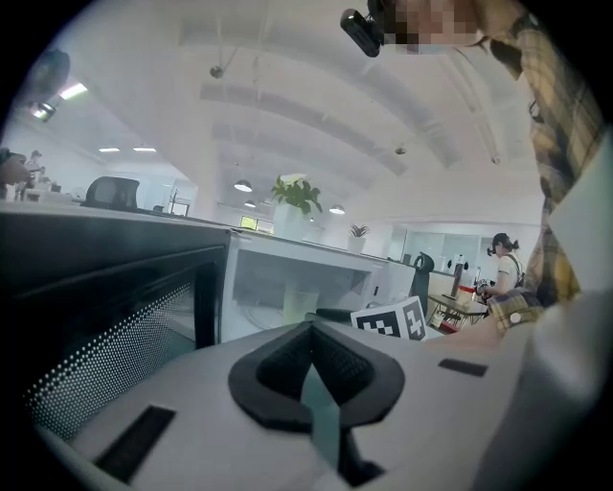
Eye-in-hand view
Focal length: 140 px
**Which is farther out, the point at (200,345) or the point at (326,175)? Answer in a sentence.**
Comparing how far the point at (200,345) and the point at (326,175) are from the camera, the farther is the point at (326,175).

**Which is farther out, the point at (329,167) or the point at (328,375)? Answer in a sentence.**
Comparing how far the point at (329,167) and the point at (328,375) are from the camera, the farther is the point at (329,167).

**Which is farther out, the point at (350,278) or the point at (423,154)? Answer in a sentence.**
Comparing how far the point at (350,278) and the point at (423,154) are from the camera, the farther is the point at (423,154).

**Give the depth of the point at (333,349) relative to the camera. Measure in inches. No need to be exact. Answer in a sentence.**
The z-distance from the camera to the point at (333,349) is 3 inches.

**Tell me the distance between the point at (200,345) and the point at (333,349). Measure in inches. No need to be exact. Answer in a sentence.**
The real-world distance between the point at (200,345) and the point at (333,349) is approximately 8 inches.

**How far is the point at (326,175) located from the point at (329,167)? Measure in inches. No need to be exact. Answer in a sentence.**
Going straight from the point at (326,175) to the point at (329,167) covers 17 inches.

